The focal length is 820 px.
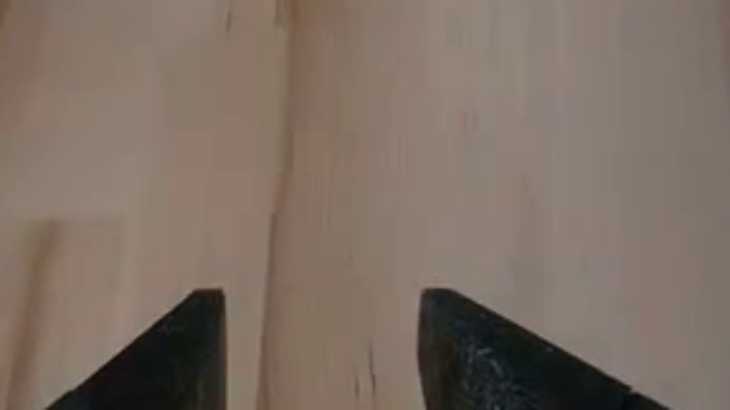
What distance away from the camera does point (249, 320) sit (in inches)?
9.16

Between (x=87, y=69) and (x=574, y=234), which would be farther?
(x=87, y=69)

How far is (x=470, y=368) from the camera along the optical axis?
8.9 centimetres

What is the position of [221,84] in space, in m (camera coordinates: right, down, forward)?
(-0.047, -0.039, 0.264)

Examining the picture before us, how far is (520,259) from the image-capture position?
0.228 m

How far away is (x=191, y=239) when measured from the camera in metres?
0.245

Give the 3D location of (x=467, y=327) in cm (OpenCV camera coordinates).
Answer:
(1.1, 1.4, 9.3)

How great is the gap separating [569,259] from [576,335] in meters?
0.020

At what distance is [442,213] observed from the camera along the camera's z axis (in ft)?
0.774

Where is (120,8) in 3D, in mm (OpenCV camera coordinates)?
(-87, -70, 283)

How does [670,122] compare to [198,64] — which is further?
[198,64]

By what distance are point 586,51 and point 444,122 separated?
46 mm

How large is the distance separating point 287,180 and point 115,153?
0.197 feet

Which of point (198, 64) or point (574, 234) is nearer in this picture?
point (574, 234)

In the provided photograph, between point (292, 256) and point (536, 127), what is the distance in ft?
0.258

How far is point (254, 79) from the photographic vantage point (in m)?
0.263

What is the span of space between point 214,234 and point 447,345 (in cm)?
16.0

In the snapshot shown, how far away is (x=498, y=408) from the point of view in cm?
8.2

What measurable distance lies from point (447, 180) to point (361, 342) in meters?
0.053

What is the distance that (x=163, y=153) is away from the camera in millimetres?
258

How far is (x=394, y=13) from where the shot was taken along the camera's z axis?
26.4 cm
